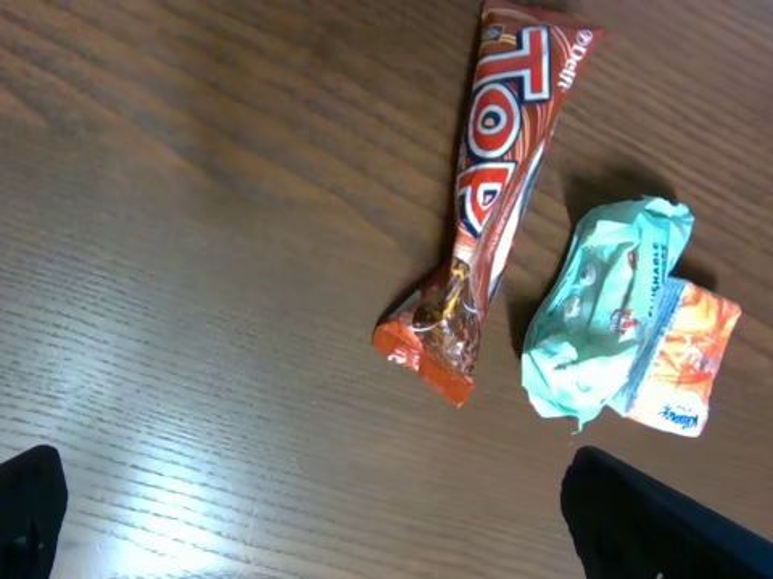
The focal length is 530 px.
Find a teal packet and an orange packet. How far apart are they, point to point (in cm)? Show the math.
Teal packet: pixel (593, 320), depth: about 24.6 cm
Orange packet: pixel (537, 47), depth: about 21.4 cm
Offset in the image plane: about 12.2 cm
Depth offset = 24.6 - 21.4 = 3.2 cm
Total distance = sqrt(offset in the image plane^2 + depth offset^2) = sqrt(12.2^2 + 3.2^2) = 12.6 cm
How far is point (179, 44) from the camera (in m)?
0.217
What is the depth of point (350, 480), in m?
0.273
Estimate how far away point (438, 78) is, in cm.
23.9
